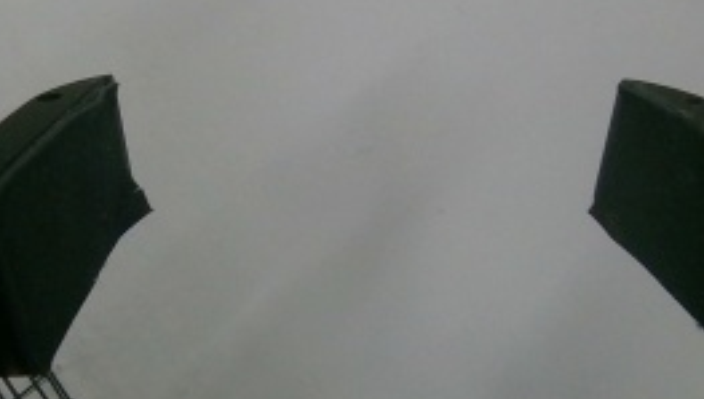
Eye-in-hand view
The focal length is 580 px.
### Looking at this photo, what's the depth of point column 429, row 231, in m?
0.187

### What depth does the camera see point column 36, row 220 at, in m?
0.076

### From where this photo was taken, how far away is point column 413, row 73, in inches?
8.0

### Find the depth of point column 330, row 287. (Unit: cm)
17.8

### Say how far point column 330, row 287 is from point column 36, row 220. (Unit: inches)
4.4

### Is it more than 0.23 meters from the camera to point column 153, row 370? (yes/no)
no

